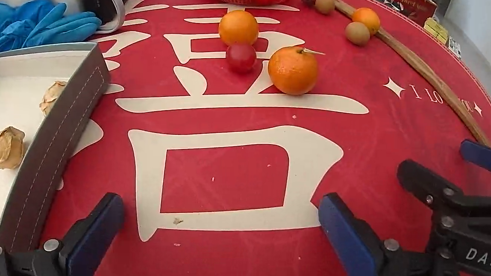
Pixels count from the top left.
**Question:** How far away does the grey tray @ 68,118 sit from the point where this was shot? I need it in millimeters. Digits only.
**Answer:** 118

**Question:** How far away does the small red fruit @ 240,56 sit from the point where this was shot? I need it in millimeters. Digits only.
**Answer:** 158

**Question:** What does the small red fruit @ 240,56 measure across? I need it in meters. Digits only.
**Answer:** 0.022

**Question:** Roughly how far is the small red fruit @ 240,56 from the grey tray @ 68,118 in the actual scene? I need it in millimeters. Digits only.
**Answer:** 122

